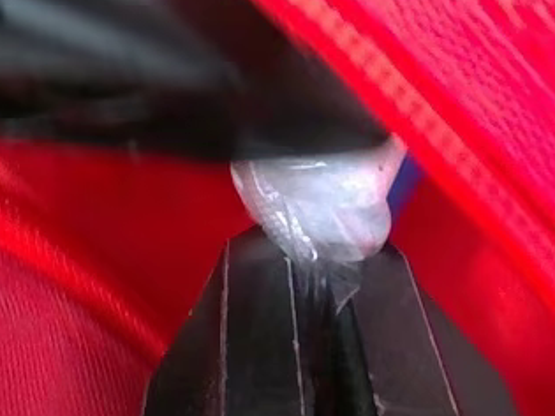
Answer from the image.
The distance between the camera and point (203, 311) comes out to 7.2 centimeters.
Of point (9, 230) and point (177, 358), the camera is closer to point (177, 358).
Between point (113, 305) and point (259, 355), the one that comes first in depth is point (259, 355).
As far as I can tell, point (300, 371) is 6.3 centimeters from the camera.
Seen from the camera, point (254, 110) lies at a depth of 6.4 centimeters.
